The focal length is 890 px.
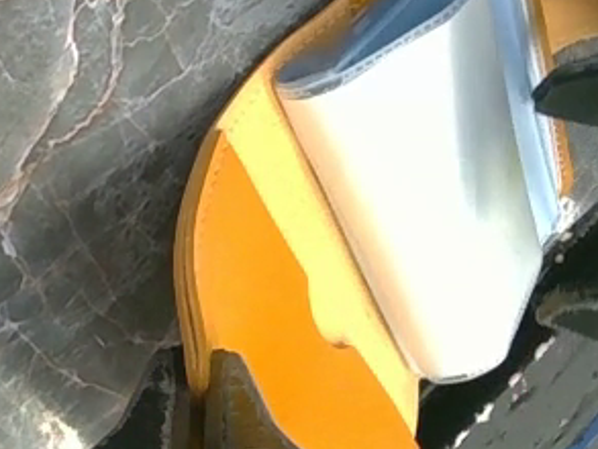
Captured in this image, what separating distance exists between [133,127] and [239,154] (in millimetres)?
22

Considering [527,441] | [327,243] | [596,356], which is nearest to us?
[327,243]

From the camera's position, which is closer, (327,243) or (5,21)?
(5,21)

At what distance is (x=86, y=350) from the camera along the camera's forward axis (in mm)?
161

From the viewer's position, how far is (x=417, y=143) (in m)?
0.184

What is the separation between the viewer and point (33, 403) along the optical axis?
0.156 meters

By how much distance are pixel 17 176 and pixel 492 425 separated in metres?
0.192

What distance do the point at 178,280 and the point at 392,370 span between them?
0.081 m

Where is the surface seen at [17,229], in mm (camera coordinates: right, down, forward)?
(-47, 1, 144)

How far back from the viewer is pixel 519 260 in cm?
22.0

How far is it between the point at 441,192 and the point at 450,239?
0.012 metres

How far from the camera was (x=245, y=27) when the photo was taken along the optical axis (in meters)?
0.169

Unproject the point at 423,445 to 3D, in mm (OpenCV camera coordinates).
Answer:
(36, 66, 266)

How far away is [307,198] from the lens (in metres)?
0.185

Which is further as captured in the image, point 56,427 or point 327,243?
point 327,243

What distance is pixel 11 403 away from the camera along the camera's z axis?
152 millimetres

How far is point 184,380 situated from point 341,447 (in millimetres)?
70

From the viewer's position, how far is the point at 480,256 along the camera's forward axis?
0.207 meters

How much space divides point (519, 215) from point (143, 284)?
0.318 ft

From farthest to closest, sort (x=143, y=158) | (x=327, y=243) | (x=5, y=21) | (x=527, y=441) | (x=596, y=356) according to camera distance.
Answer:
1. (x=596, y=356)
2. (x=527, y=441)
3. (x=327, y=243)
4. (x=143, y=158)
5. (x=5, y=21)

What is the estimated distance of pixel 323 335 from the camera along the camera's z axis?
0.189 meters

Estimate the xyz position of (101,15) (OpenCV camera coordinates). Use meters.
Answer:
(-0.033, -0.035, 0.146)

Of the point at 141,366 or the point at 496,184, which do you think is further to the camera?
the point at 496,184
